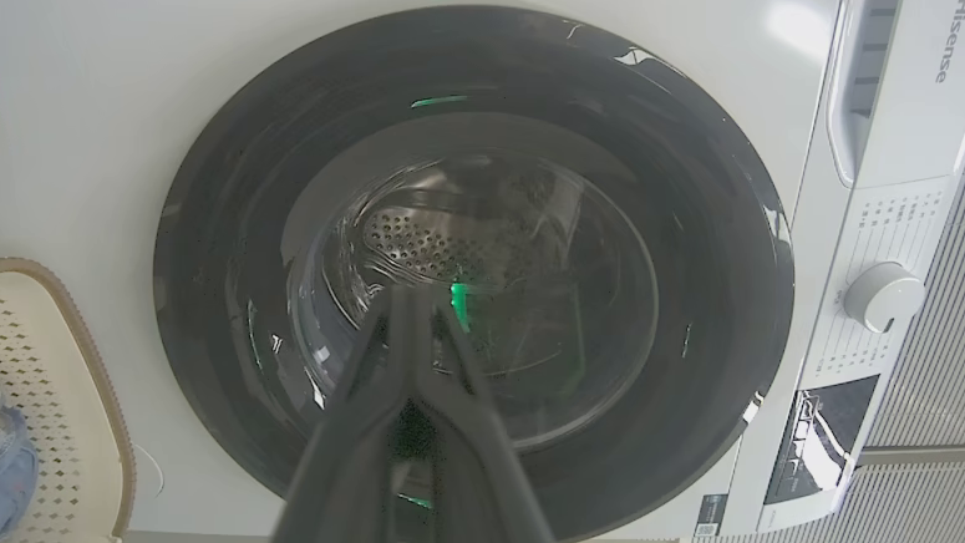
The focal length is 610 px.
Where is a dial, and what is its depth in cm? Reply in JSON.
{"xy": [882, 297], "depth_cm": 47.8}
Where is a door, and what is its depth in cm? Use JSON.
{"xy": [217, 280], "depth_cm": 45.4}
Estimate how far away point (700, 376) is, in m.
0.482
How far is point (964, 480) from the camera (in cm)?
172.8
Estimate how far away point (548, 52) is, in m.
0.382
